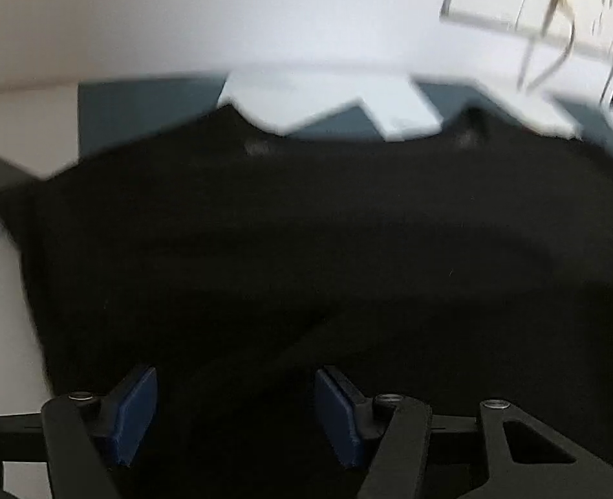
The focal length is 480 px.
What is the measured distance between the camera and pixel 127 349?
0.164 m

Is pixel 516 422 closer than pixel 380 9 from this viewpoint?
Yes

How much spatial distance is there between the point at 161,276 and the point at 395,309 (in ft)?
0.321

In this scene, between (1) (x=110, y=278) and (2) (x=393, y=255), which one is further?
(2) (x=393, y=255)

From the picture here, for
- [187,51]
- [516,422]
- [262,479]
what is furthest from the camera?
[187,51]

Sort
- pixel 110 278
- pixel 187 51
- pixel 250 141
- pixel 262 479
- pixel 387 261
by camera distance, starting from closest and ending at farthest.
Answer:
pixel 262 479, pixel 110 278, pixel 387 261, pixel 250 141, pixel 187 51

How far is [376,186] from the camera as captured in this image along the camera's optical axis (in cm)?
24.1

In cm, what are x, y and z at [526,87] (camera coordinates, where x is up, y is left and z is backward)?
(16.7, -23.3, -44.5)

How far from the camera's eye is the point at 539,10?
381 mm

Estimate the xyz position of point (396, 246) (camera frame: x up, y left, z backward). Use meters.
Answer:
(0.001, -0.042, -0.219)

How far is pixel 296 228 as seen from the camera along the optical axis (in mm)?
212

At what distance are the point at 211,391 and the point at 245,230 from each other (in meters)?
0.073

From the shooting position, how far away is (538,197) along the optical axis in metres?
0.268

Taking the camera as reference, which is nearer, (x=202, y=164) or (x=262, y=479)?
(x=262, y=479)

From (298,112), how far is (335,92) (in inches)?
1.74

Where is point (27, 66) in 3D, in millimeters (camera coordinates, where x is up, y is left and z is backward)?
(134, 195, -284)

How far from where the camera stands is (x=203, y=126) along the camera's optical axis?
25.4 cm

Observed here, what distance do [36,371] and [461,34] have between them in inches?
16.10

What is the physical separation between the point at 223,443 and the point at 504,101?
386 millimetres

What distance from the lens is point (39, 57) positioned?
0.282 metres

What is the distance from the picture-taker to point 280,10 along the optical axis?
1.063 feet

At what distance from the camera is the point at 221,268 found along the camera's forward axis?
7.54 inches

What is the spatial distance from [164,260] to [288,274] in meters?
0.051
